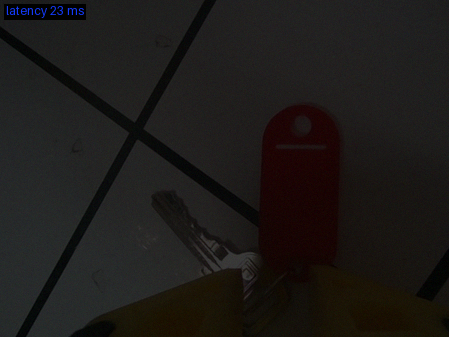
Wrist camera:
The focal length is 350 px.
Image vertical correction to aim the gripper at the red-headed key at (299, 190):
up
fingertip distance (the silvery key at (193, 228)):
3 cm
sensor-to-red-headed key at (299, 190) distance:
10 cm
